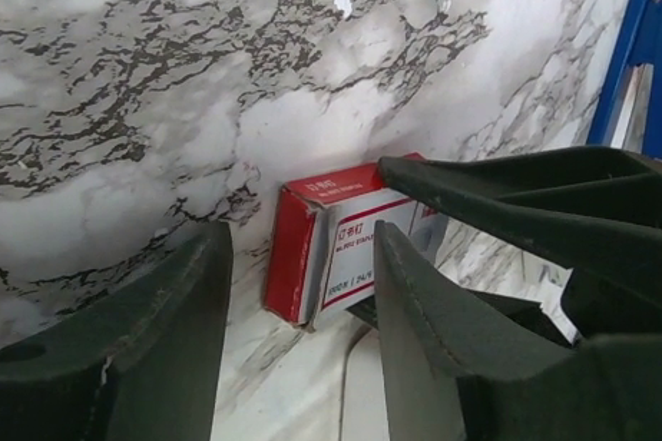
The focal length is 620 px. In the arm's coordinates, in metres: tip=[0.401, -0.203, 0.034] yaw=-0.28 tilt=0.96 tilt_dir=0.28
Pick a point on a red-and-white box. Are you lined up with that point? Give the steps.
Red-and-white box: at (336, 202)
Where the gripper would land if lowered straight down: (250, 212)
Offset right in the picture ≈ 0.018 m
Offset up in the picture ≈ 0.000 m
Picture right, in the arm's axes = (cos(yaw), sin(yaw)) = (cos(-0.28), sin(-0.28)) = (0.961, -0.276)
Picture up, in the arm's axes = (-sin(yaw), cos(yaw)) = (0.276, 0.961)
Move = offset right * picture right + offset up * picture up = 0.018 * (0.961, -0.276) + 0.000 * (0.276, 0.961) = (0.017, -0.005) m
Target = tip + move = (0.401, -0.203) + (0.017, -0.005) = (0.418, -0.208) m
Distance to move = sqrt(0.017^2 + (-0.005)^2) = 0.018 m
Lined up (within 0.02 m)? 0.018 < 0.02, so yes
